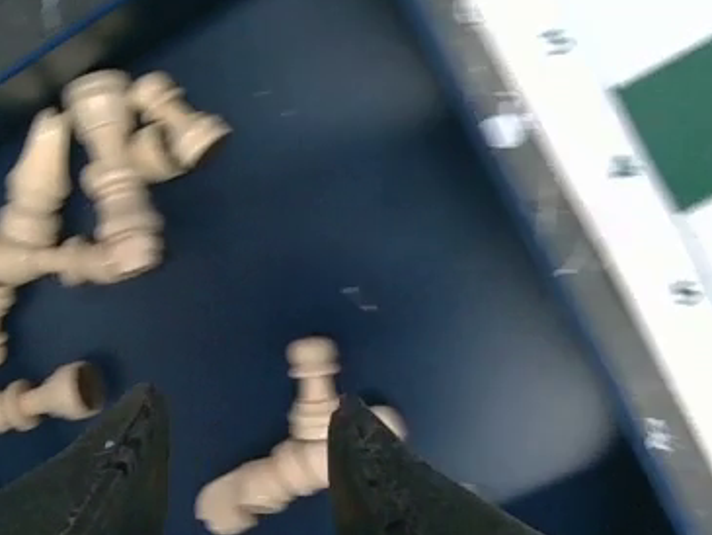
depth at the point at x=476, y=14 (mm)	228
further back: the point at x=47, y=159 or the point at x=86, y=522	point at x=47, y=159
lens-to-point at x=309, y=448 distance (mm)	234
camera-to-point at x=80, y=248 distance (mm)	234
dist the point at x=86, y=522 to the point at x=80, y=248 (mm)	162
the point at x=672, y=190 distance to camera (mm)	229
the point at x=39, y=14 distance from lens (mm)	242
